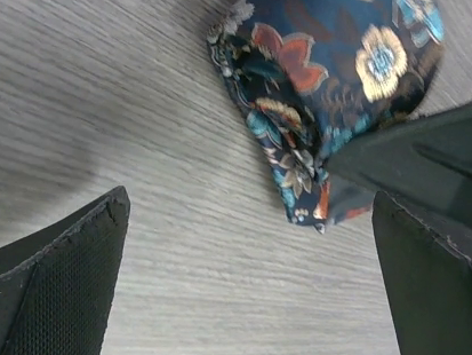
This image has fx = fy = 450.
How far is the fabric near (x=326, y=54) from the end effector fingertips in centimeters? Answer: 5.8 centimetres away.
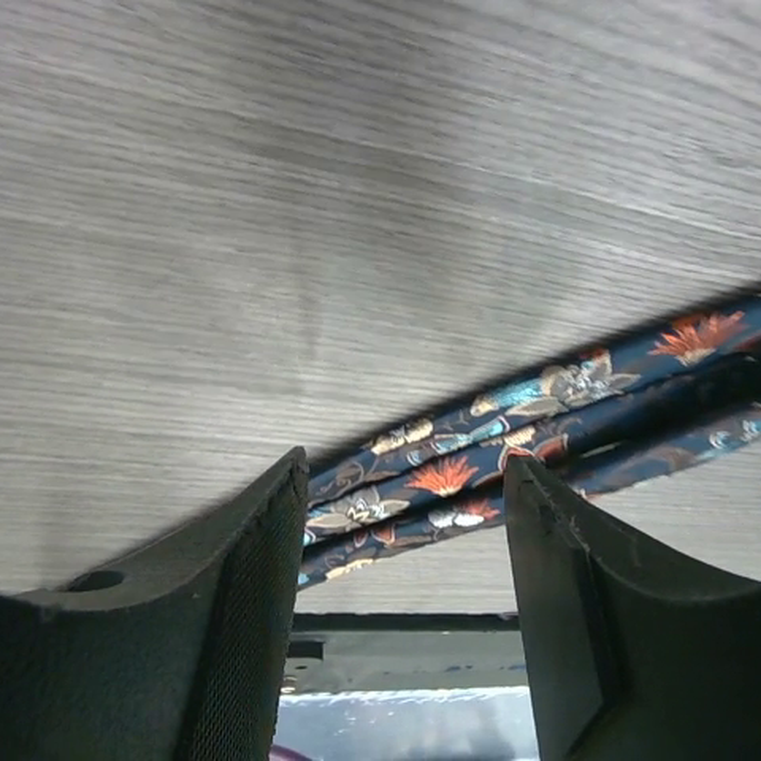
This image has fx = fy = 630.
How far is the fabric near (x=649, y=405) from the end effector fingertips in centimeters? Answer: 6.9 centimetres away.
